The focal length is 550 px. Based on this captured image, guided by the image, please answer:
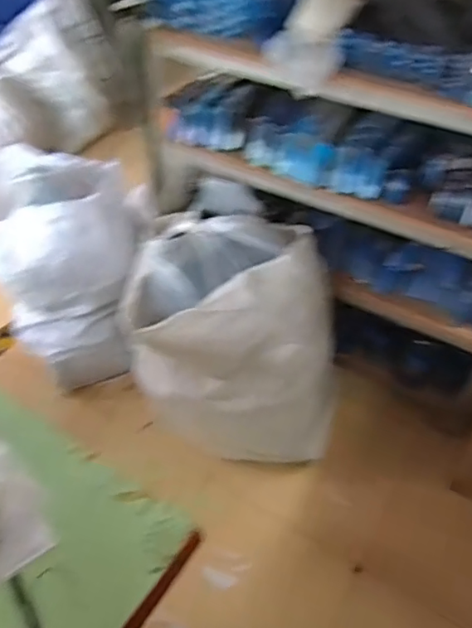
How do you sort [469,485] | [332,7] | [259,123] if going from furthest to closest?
[469,485]
[259,123]
[332,7]

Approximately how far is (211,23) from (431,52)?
0.561m

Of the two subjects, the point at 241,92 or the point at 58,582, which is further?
the point at 241,92

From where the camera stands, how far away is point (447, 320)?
1.564m

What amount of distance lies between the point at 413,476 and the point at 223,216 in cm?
98.5

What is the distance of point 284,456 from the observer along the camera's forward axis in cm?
164.6

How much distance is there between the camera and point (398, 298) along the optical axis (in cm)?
163.2

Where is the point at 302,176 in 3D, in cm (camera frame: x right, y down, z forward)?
(17.1, -35.3, 143.4)

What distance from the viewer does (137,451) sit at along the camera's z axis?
179.5 cm

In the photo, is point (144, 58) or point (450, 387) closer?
point (144, 58)

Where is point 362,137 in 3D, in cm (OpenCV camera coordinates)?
(31.8, -44.6, 140.6)

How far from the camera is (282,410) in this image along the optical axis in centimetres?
160.5

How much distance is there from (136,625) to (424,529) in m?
1.118

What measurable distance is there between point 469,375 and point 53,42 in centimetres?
231.3

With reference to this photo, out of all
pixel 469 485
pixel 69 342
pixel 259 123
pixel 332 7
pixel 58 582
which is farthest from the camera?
pixel 69 342

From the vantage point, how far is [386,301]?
1652 millimetres

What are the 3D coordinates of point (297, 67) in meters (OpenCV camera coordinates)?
(0.133, -0.533, 1.212)

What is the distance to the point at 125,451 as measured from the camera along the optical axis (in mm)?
1810

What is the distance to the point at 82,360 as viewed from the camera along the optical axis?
1.831 meters

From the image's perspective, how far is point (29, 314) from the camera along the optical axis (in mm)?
1787

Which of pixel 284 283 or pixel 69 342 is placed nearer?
pixel 284 283

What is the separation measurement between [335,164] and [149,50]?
0.598 m

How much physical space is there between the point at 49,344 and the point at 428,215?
48.12 inches
